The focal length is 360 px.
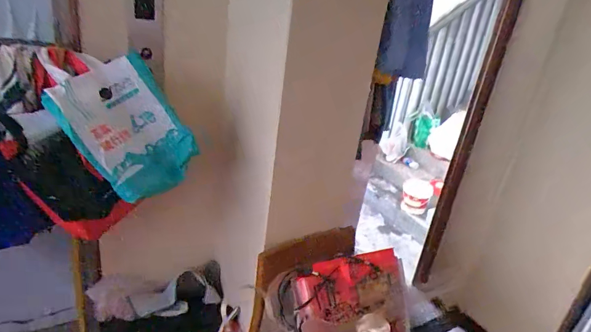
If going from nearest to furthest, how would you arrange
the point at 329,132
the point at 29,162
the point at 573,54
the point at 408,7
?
the point at 29,162 < the point at 408,7 < the point at 329,132 < the point at 573,54

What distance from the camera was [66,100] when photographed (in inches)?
34.18

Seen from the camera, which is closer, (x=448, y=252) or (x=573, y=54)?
(x=573, y=54)

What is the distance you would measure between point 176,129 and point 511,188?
6.427 ft

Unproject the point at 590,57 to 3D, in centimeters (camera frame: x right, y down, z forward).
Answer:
(139.8, -51.6, 172.2)

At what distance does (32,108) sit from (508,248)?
236.6cm

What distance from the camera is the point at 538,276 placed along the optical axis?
6.623 ft

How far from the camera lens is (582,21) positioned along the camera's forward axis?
1647mm

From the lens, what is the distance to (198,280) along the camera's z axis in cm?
155.8

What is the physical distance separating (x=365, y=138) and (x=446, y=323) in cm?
119.7

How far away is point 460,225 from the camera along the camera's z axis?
7.595 ft

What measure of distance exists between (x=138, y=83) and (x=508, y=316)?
2.20m

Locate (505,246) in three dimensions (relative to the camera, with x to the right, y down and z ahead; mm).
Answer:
(1250, 481, 2157)

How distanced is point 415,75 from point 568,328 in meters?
1.53

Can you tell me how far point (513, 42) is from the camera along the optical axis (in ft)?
6.13

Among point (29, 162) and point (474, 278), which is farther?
point (474, 278)

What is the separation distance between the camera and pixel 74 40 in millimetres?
1133

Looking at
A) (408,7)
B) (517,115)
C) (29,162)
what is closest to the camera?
(29,162)

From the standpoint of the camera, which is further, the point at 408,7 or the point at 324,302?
the point at 324,302

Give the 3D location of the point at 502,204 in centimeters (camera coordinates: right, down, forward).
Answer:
(125.7, 23.4, 220.8)

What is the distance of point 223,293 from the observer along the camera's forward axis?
1580 mm

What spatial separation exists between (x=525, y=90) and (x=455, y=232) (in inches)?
36.76

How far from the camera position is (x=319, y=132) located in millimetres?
1516
